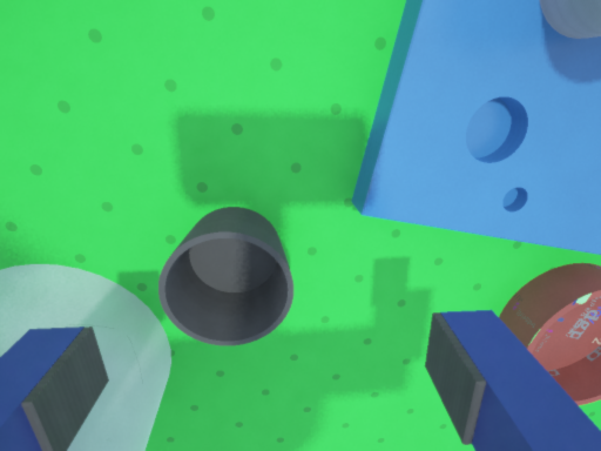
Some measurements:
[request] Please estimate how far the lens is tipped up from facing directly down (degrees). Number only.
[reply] 23
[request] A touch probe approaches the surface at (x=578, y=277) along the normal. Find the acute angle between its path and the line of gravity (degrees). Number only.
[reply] 88
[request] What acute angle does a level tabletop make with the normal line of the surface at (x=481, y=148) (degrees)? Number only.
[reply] 90
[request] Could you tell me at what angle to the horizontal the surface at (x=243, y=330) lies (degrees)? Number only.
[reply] 86
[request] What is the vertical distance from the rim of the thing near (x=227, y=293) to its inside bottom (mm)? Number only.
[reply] 26
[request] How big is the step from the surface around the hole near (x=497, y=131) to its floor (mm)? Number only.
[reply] 9
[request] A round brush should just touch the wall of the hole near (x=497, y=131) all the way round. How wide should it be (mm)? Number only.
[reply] 21
